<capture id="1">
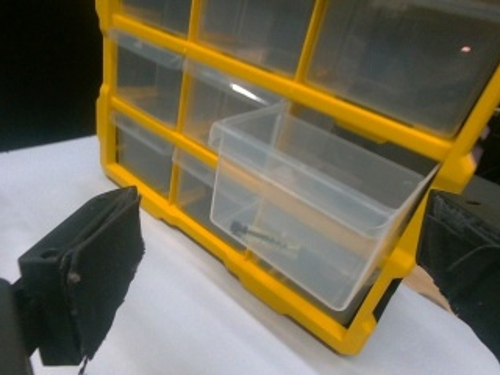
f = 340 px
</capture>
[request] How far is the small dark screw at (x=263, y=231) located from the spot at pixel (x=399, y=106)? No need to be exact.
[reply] Just about 5 in.
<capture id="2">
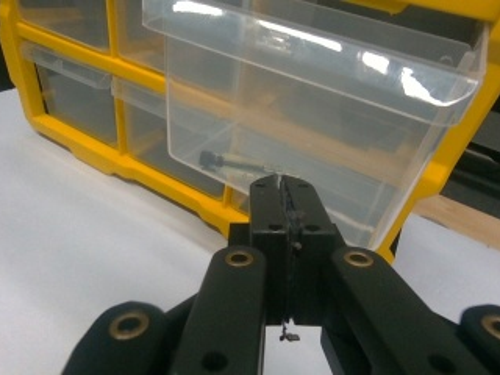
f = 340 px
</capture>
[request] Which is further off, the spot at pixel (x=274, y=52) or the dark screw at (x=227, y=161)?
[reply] I'd go with the dark screw at (x=227, y=161).
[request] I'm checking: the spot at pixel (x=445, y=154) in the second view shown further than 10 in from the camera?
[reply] Nope.
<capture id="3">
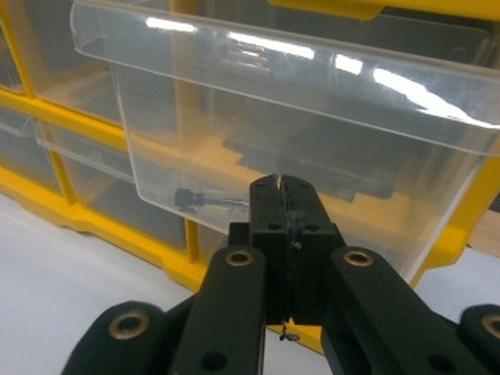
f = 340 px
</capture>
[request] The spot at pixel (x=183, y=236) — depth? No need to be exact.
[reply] Maybe 9 in.
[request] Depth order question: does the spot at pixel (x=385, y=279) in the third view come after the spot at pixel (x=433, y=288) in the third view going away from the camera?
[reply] Nope.
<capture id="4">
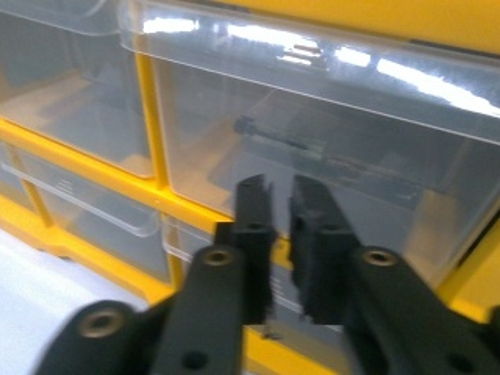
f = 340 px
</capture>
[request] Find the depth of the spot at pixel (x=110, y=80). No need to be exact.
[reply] Approximately 5 in.
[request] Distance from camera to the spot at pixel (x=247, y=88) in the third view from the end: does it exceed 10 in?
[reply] Nope.
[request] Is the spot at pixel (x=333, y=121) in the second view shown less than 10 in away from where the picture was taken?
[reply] Yep.
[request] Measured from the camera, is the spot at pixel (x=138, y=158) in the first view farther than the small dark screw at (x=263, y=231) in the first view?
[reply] Yep.
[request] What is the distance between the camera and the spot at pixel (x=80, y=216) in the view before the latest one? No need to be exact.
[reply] It's roughly 11 in from the lens.
